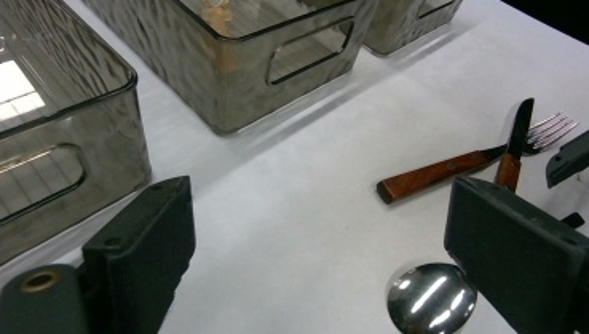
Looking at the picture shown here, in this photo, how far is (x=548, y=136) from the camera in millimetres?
305

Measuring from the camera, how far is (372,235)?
215 millimetres

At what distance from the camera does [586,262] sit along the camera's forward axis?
0.06 meters

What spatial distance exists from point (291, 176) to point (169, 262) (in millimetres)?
153

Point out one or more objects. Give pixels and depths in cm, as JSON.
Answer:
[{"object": "knife", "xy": [516, 135], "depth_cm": 29.1}, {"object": "fork", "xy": [436, 174], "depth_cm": 24.2}]

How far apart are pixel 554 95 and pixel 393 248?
0.28m

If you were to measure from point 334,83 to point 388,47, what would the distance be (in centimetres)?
7.6

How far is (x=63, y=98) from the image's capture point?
231mm

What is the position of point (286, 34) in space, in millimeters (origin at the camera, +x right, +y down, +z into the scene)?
(-5, -78, 206)

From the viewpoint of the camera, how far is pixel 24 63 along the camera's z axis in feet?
0.80

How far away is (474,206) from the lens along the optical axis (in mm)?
85

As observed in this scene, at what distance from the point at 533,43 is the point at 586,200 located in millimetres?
241

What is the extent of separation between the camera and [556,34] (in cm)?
45.3

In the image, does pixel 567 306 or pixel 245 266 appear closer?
pixel 567 306

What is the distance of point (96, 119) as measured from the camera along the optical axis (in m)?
0.14

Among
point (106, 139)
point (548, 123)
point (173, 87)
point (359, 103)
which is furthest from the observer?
point (548, 123)

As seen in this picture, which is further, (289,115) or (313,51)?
(313,51)

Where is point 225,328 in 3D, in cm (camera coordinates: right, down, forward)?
(-3.3, 7.9, 16.7)
